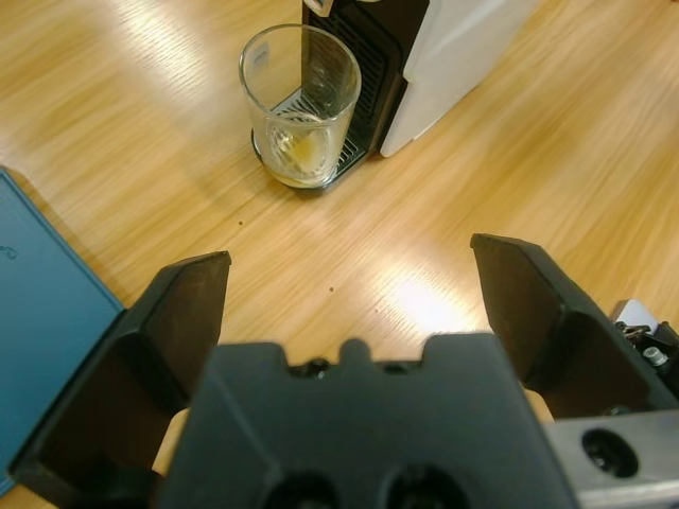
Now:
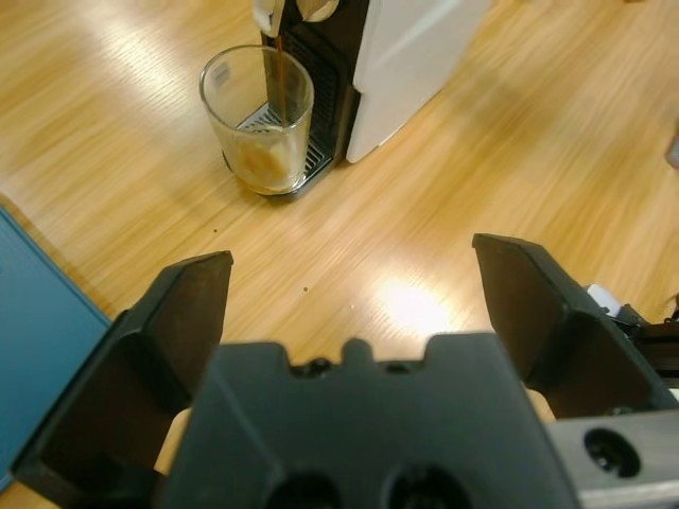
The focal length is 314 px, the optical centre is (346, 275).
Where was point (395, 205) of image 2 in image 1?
[428, 204]
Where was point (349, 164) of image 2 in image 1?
[382, 158]
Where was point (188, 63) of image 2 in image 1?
[218, 41]
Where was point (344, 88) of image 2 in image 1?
[391, 77]
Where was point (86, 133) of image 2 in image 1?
[108, 112]
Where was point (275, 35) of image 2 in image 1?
[326, 15]
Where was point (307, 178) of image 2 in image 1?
[338, 172]
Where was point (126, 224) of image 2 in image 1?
[148, 211]
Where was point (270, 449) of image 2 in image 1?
on the gripper
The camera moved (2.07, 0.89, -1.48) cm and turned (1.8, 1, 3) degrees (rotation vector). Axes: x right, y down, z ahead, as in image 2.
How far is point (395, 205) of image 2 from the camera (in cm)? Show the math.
Match in image 1: (428, 204)
Lens distortion: small
With the camera's turn undone = (428, 204) rotated by (-1.8, -1, -3) degrees = (418, 211)
Parallax in x = 418 - 395 = 23 px
Pixels from centre = 418 - 346 = 72 px
Depth = (focal length * move right - pixels from centre * move ahead) / parallax = (314 * 2.07 - 72 * (-1.48)) / 23 = (649.98 - (-106.56)) / 23 = 756.54 / 23 = 32.9 cm
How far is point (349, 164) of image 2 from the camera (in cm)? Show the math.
Match in image 1: (382, 158)
Lens distortion: small
With the camera's turn undone = (382, 158) rotated by (-1.8, -1, -3) degrees = (370, 168)
Parallax in x = 370 - 349 = 21 px
Pixels from centre = 370 - 346 = 24 px
Depth = (focal length * move right - pixels from centre * move ahead) / parallax = (314 * 2.07 - 24 * (-1.48)) / 21 = (649.98 - (-35.52)) / 21 = 685.5 / 21 = 32.6 cm
